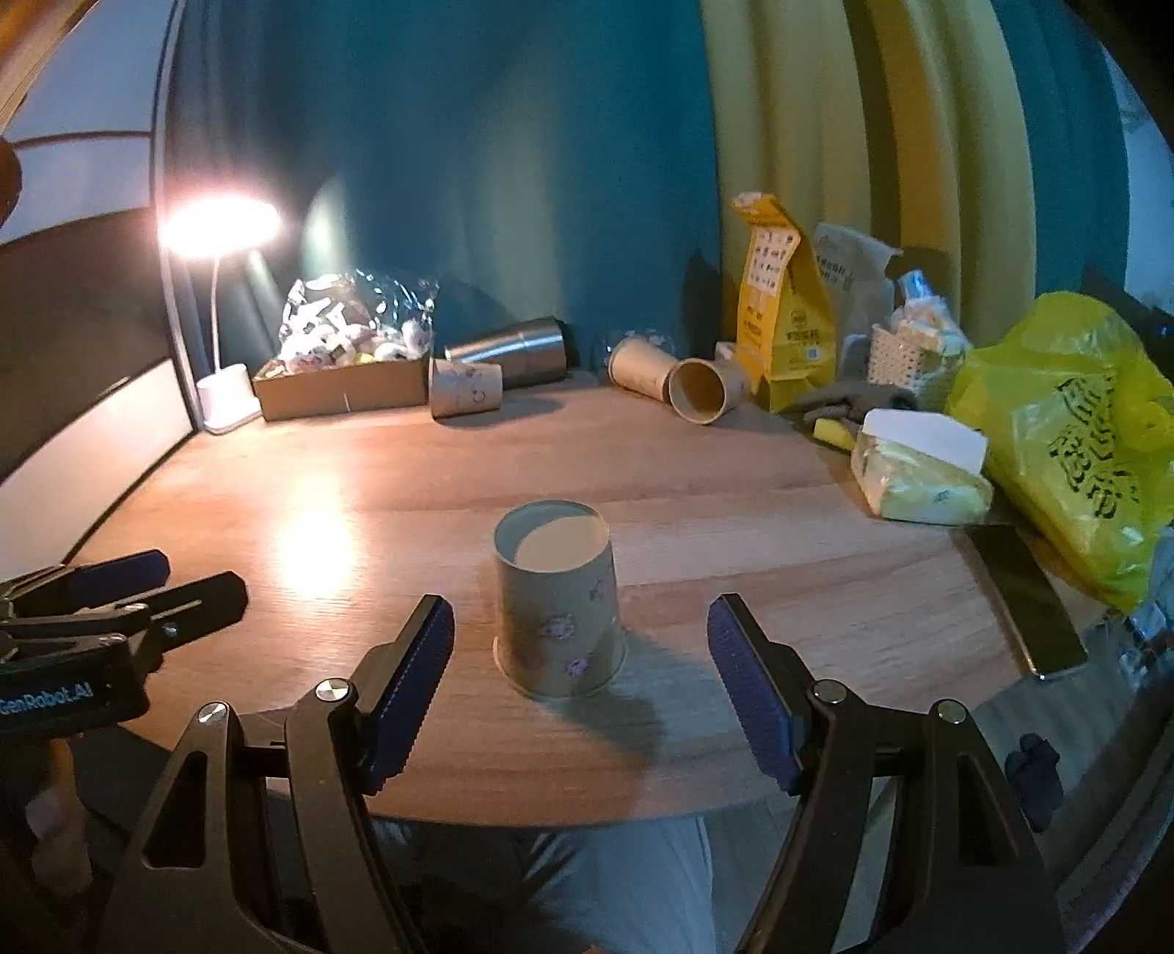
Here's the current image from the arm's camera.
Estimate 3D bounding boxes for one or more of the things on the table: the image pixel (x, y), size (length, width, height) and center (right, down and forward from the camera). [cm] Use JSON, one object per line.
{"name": "paper cup", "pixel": [560, 635], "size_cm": [5.9, 5.9, 8.2], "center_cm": [-1.8, 6.6, 21.3]}

